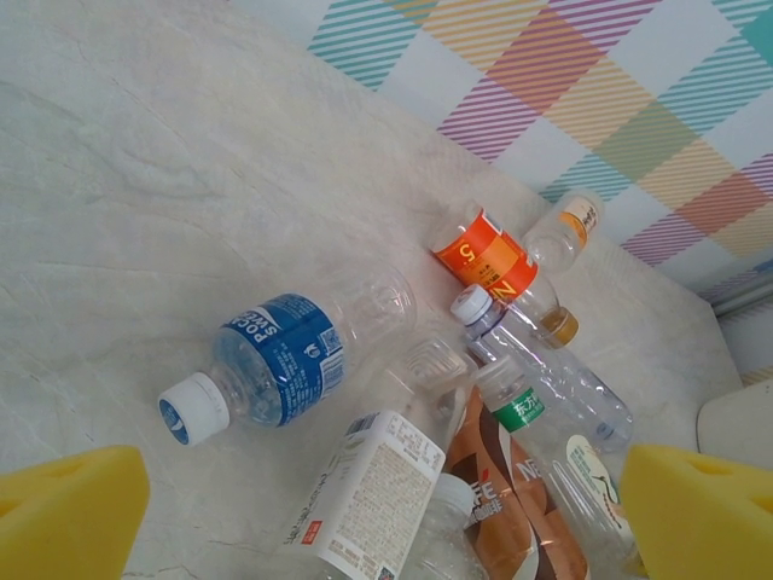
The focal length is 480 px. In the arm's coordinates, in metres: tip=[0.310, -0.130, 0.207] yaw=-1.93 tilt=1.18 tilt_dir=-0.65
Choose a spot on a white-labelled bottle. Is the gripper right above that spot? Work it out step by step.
White-labelled bottle: at (559, 236)
Where the gripper would land: (153, 567)
Offset right in the image ≈ 0.305 m
Offset up in the image ≈ 0.307 m
Image right, in the arm's axes = (cos(yaw), sin(yaw)) = (cos(-1.93), sin(-1.93)) = (-0.352, -0.936)
Image up, in the arm's axes = (-sin(yaw), cos(yaw)) = (0.936, -0.352)
Move = offset right × image right + offset up × image up = 0.305 × (-0.352, -0.936) + 0.307 × (0.936, -0.352) = (0.180, -0.394) m
New position = tip + move = (0.310, -0.130) + (0.180, -0.394) = (0.490, -0.524) m
Length of the move = √(0.180² + (-0.394)²) = 0.433 m
Lined up (within 0.02 m)? 0.433 ≥ 0.02, so no
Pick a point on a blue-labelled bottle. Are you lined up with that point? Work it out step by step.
Blue-labelled bottle: at (285, 353)
Where the gripper would land: (153, 567)
Offset right in the image ≈ 0.025 m
Offset up in the image ≈ 0.088 m
Image right, in the arm's axes = (cos(yaw), sin(yaw)) = (cos(-1.93), sin(-1.93)) = (-0.352, -0.936)
Image up, in the arm's axes = (-sin(yaw), cos(yaw)) = (0.936, -0.352)
Move = offset right × image right + offset up × image up = 0.025 × (-0.352, -0.936) + 0.088 × (0.936, -0.352) = (0.074, -0.054) m
New position = tip + move = (0.310, -0.130) + (0.074, -0.054) = (0.384, -0.184) m
Length of the move = √(0.074² + (-0.054)²) = 0.092 m
Lined up (within 0.02 m)? 0.092 ≥ 0.02, so no
